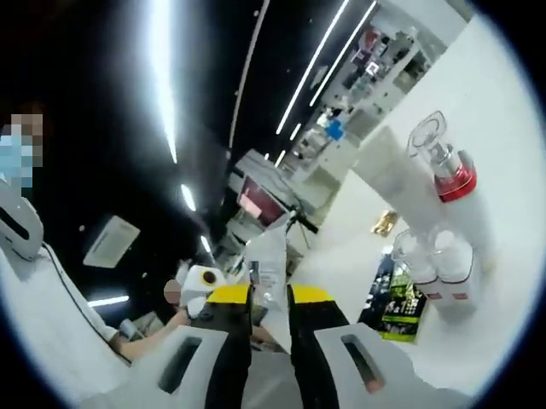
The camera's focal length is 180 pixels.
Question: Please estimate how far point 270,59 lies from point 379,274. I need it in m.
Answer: ~4.01m

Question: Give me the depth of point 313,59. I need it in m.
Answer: ~3.34m

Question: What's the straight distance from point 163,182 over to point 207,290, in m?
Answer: ~3.08m

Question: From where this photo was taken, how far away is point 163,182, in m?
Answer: ~2.72m

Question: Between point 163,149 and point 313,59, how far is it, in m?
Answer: ~4.05m

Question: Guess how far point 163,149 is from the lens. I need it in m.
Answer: ~2.28m

